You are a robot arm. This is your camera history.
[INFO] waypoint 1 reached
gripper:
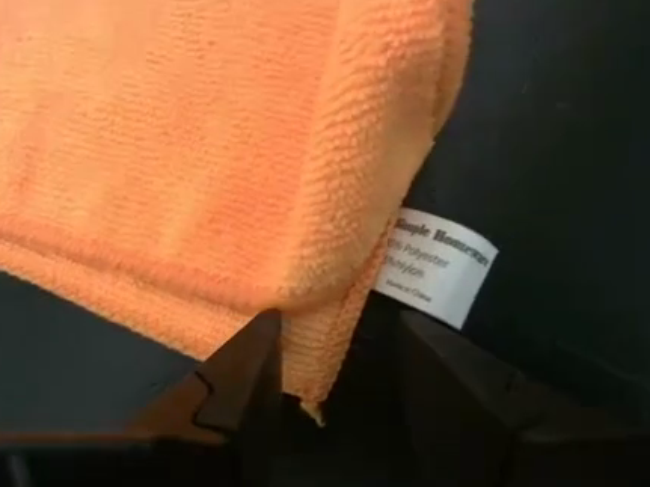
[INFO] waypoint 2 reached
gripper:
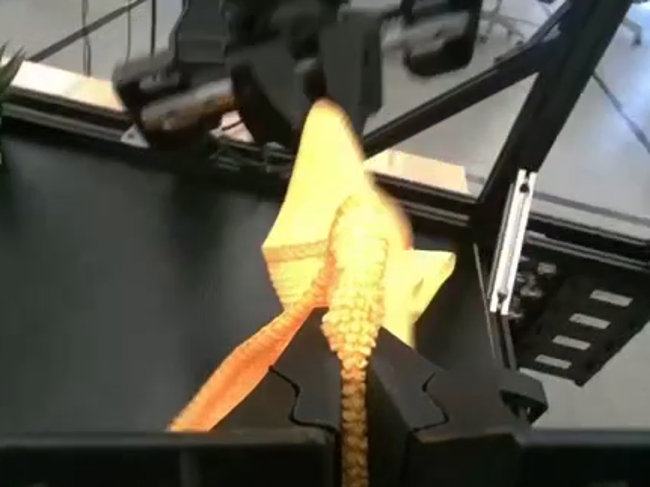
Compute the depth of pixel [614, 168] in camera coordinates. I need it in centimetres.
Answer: 296.9
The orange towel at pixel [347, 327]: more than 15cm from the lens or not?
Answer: no
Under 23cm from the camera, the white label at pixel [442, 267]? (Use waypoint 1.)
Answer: yes
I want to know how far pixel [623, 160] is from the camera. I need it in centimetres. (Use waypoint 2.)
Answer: 306.8
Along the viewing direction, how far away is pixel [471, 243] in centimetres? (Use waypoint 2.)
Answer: 58.3
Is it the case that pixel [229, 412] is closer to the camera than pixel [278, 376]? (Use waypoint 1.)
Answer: yes
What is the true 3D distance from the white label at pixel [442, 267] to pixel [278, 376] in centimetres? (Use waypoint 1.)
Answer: 4.9
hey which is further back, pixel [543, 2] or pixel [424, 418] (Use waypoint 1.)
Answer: pixel [543, 2]
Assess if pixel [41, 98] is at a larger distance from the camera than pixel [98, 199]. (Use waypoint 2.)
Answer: yes
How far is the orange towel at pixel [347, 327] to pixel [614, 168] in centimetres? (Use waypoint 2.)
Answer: 337.4
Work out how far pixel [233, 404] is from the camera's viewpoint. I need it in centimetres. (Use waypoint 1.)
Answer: 6.4
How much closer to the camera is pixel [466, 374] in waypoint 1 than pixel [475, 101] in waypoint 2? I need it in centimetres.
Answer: 41.4
